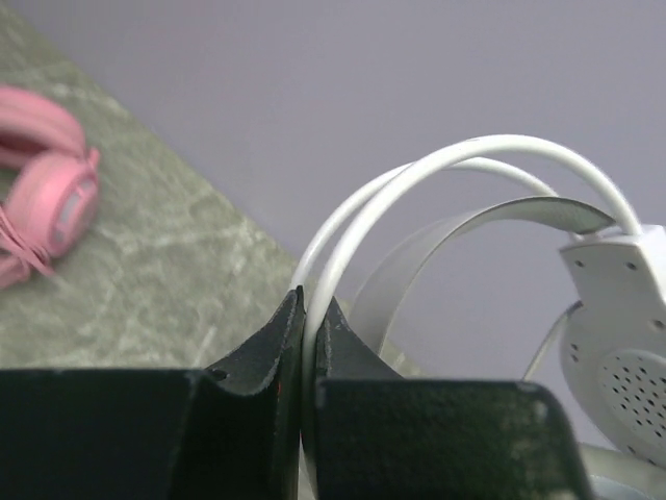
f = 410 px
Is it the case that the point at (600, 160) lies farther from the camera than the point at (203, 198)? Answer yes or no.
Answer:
No
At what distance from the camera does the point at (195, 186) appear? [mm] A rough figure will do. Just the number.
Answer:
576
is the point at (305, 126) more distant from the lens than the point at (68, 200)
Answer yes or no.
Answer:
Yes
